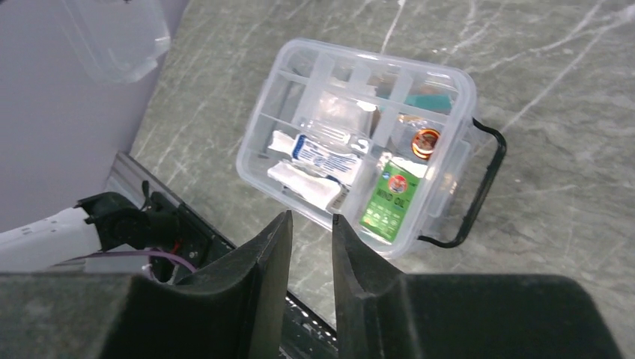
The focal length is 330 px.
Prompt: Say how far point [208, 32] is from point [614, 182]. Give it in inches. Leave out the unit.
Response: 26.3

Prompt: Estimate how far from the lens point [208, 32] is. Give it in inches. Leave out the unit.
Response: 25.2

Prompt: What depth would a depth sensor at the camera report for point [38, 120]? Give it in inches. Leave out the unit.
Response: 24.3

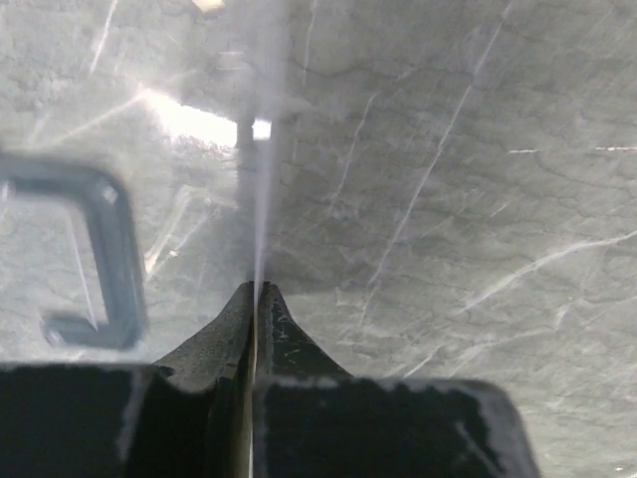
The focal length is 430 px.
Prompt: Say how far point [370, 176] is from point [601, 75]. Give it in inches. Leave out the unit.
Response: 2.4

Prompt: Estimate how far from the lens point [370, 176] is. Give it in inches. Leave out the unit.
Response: 5.0

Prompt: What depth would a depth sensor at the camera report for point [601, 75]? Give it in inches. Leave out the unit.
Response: 4.4

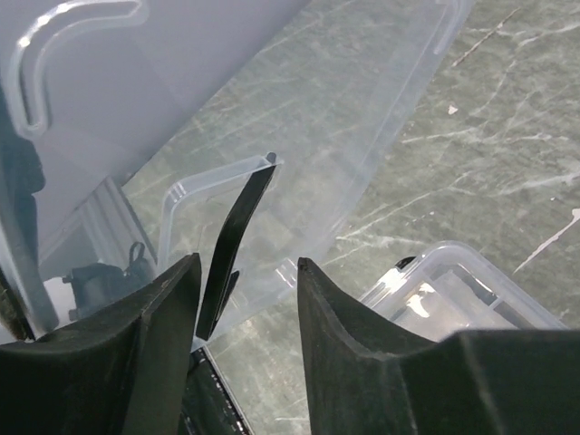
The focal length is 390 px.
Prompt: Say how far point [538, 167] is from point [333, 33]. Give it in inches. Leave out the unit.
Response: 13.8

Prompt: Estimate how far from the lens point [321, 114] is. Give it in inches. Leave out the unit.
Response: 22.4

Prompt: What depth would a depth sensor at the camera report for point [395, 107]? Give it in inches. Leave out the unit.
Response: 20.7

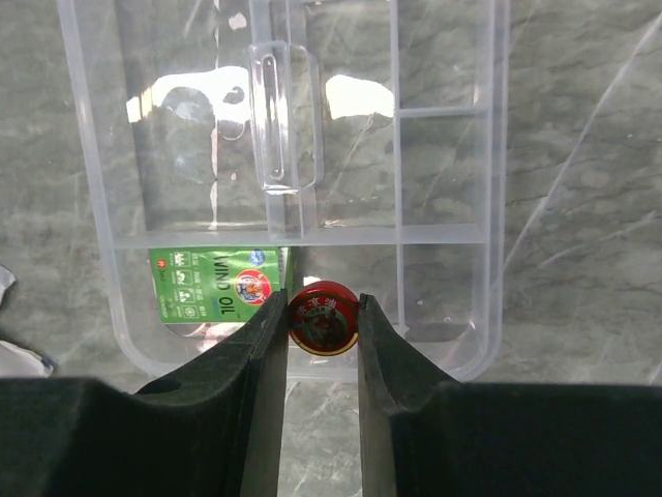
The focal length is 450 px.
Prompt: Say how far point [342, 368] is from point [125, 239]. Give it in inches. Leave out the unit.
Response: 4.6

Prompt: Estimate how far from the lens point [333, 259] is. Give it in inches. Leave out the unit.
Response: 7.6

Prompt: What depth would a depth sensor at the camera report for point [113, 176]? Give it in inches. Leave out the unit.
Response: 7.9

